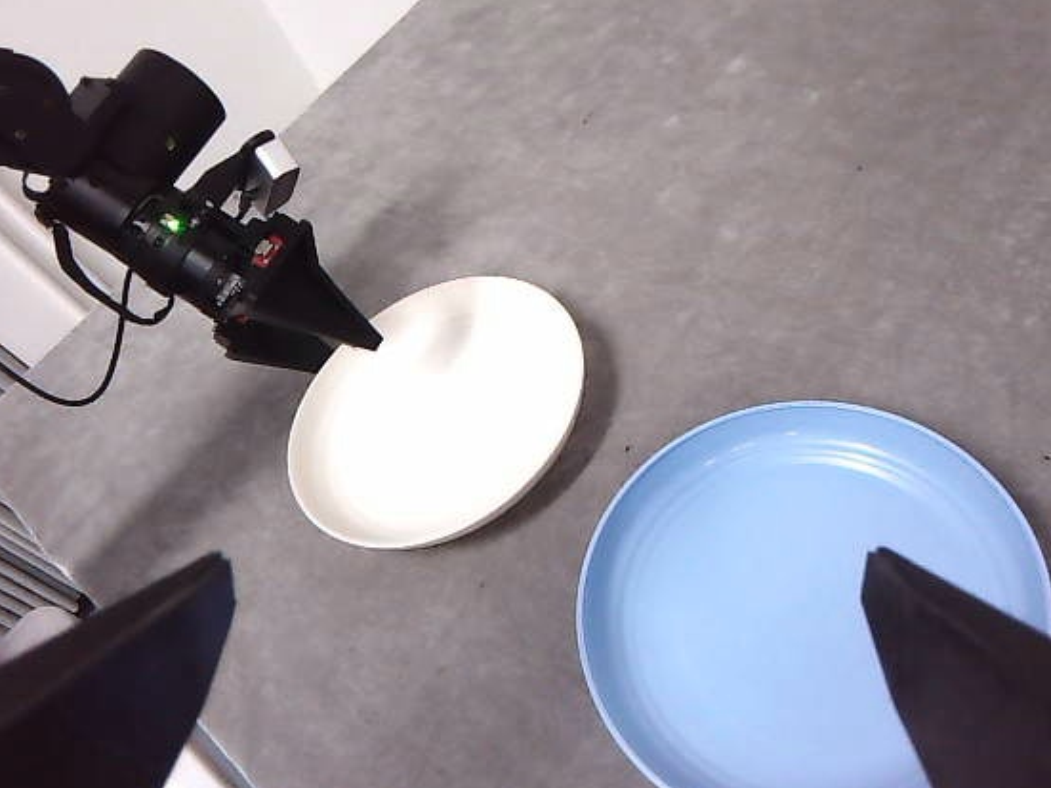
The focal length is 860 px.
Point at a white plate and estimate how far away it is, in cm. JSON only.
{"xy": [428, 432], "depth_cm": 53.6}
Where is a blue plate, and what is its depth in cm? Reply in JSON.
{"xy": [733, 674], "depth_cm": 38.1}
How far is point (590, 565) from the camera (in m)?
0.418
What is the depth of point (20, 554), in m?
1.453
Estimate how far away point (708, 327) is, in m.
0.510
